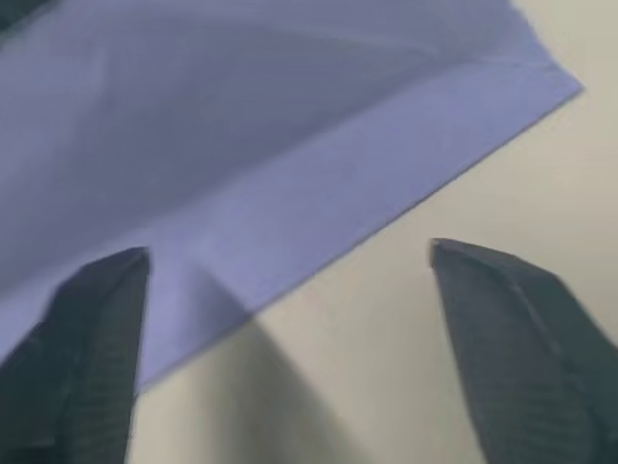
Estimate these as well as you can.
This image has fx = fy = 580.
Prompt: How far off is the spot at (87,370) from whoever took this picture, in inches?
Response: ~2.5 inches

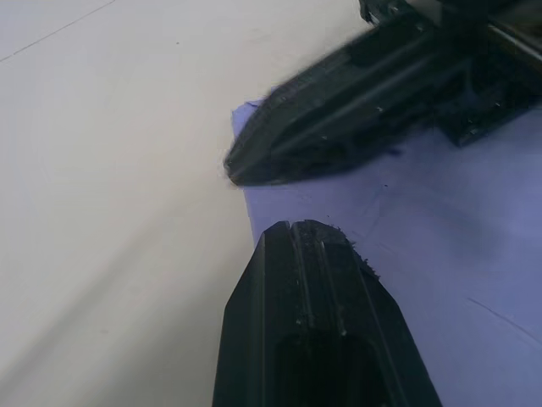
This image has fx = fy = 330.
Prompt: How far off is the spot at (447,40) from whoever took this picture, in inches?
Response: ~3.3 inches

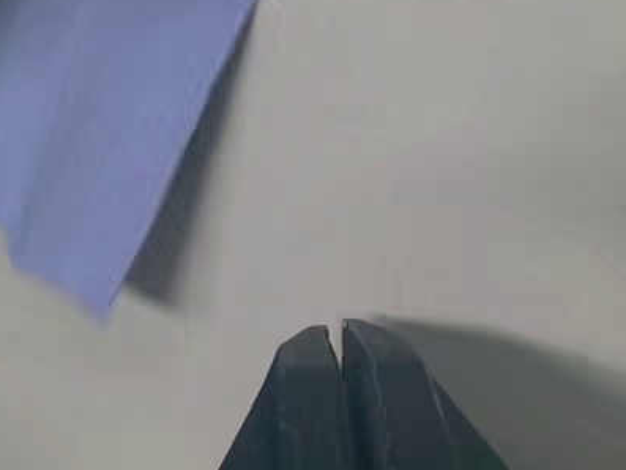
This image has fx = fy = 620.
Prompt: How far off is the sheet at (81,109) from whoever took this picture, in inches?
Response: ~6.2 inches

